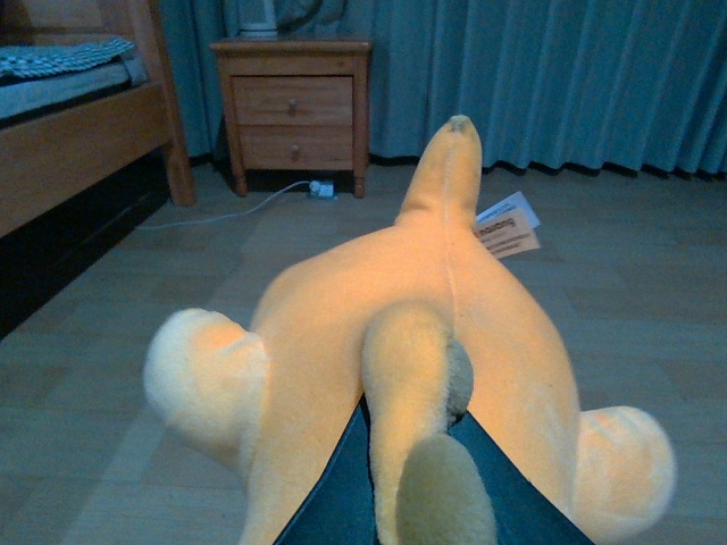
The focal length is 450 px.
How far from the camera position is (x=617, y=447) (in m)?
0.15

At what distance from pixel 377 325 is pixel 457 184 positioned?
0.12 metres

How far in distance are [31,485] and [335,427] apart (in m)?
0.81

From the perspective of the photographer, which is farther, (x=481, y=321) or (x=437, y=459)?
(x=481, y=321)

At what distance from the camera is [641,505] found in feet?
0.47

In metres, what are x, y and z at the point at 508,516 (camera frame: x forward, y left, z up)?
(0.060, -0.019, -0.032)

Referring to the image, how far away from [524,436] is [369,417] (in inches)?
2.37

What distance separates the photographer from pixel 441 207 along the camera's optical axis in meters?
0.19

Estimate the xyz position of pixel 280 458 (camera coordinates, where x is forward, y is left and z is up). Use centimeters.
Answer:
(11.4, 2.1, -4.6)

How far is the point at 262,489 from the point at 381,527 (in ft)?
0.20

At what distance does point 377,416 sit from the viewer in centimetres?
7.7

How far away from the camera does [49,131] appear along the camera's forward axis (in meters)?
0.94

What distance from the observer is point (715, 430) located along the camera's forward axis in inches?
29.90

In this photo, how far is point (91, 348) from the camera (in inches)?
36.88

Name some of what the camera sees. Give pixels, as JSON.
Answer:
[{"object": "paper tag", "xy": [506, 227]}]

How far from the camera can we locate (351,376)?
11.5 cm

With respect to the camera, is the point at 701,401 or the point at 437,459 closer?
the point at 437,459

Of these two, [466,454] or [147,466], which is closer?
[466,454]
